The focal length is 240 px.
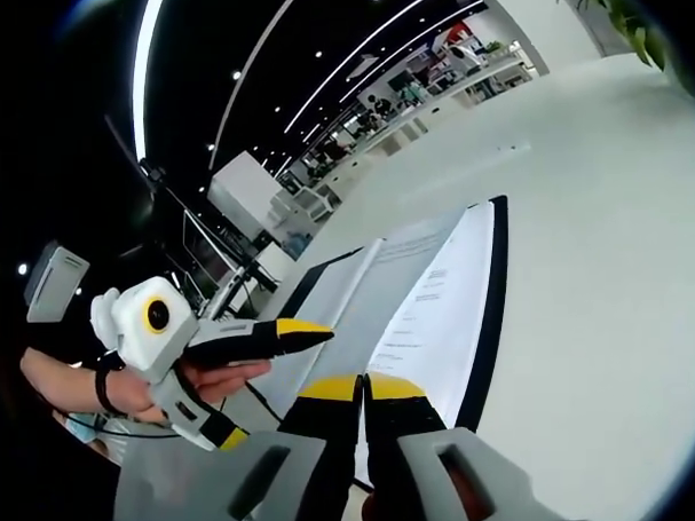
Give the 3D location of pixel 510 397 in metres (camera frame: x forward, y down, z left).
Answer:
(0.103, 0.082, -0.097)

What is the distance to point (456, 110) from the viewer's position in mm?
1718

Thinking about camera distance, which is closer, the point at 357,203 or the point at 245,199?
the point at 357,203

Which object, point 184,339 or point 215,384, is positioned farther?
point 215,384

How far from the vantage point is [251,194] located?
440.2 centimetres

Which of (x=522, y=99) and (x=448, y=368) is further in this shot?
(x=522, y=99)

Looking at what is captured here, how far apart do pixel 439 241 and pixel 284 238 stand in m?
4.387

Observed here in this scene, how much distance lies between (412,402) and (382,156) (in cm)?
299.3

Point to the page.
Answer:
[434,305]

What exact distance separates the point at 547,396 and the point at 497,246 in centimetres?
15.0

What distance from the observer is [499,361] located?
0.127 meters

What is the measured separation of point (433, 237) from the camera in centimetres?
28.3

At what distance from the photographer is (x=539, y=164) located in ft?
0.728

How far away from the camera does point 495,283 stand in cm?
17.5

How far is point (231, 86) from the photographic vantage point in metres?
2.496

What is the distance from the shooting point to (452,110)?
1731 millimetres

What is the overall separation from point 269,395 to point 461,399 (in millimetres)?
282

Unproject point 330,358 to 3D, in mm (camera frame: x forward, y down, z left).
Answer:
(256, 110, 20)
